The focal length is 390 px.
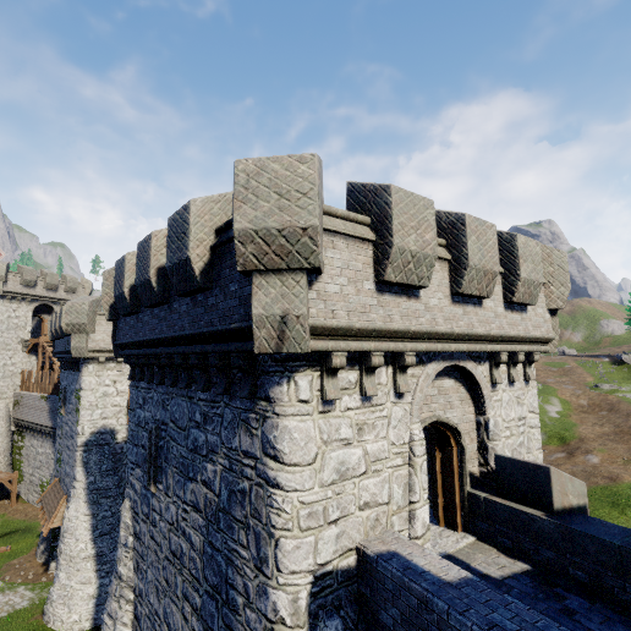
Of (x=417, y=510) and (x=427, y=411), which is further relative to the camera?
(x=427, y=411)

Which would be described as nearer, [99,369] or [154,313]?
[154,313]

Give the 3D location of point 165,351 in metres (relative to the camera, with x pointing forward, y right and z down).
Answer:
(9.93, -3.88, 0.91)

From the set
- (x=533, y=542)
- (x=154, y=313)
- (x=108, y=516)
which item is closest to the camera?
(x=533, y=542)

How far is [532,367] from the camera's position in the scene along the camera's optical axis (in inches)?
497

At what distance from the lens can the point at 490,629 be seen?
200 inches

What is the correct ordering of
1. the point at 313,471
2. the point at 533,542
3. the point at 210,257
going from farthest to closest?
1. the point at 533,542
2. the point at 210,257
3. the point at 313,471

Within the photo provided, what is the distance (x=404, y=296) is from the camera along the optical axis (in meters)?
8.05

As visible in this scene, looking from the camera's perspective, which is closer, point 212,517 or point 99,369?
point 212,517

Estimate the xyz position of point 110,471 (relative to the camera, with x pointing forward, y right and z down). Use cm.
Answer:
(2215, -1181, 893)

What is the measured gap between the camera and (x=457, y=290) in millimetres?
8999

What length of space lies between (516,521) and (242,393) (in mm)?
6698

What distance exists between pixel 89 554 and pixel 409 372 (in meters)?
21.9

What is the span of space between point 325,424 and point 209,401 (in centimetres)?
305

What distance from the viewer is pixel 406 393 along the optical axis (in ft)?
28.2

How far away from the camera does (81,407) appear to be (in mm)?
21665

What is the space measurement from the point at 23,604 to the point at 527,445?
27.9 meters

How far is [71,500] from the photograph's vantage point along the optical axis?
21225mm

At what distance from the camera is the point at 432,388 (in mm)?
9832

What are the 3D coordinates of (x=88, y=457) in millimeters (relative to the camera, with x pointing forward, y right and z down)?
(21530, -12770, 7967)

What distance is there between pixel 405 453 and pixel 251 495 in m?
3.30

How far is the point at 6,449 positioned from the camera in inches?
1490

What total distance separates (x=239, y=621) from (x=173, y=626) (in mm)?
3670
